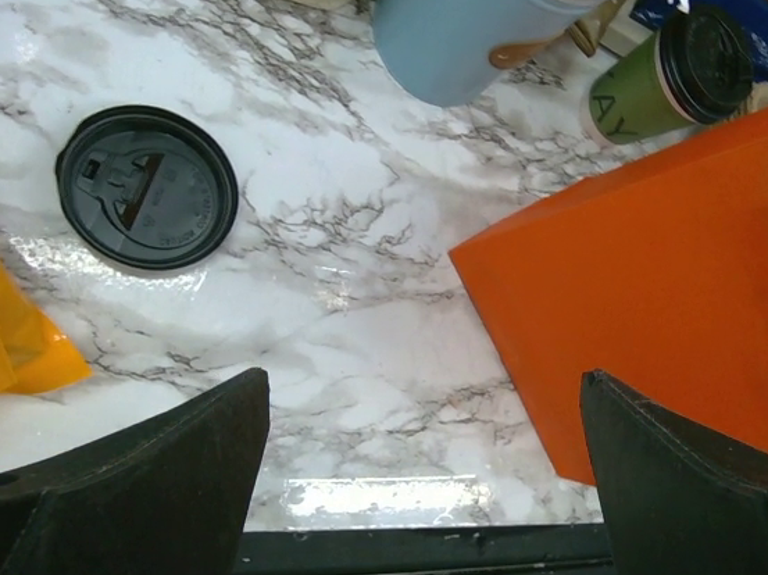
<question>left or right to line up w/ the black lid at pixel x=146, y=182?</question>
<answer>left</answer>
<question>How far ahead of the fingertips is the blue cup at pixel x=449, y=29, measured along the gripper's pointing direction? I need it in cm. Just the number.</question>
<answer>27.5</answer>
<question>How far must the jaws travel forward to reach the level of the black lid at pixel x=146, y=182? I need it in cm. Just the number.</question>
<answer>17.9</answer>
